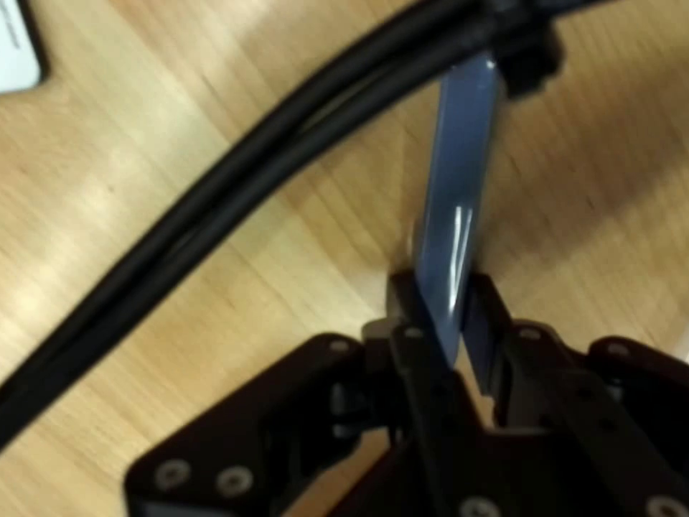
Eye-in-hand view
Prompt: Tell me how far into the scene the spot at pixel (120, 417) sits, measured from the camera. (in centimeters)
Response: About 20.6 cm.

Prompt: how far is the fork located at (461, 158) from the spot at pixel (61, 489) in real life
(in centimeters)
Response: Looks like 21.0 cm.

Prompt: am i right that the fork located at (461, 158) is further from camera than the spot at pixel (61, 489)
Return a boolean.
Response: false

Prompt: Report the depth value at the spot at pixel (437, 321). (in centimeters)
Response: Maybe 16.8 cm.

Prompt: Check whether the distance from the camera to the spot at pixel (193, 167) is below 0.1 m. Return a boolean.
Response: false

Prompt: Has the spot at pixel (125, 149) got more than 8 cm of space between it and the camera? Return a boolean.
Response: true

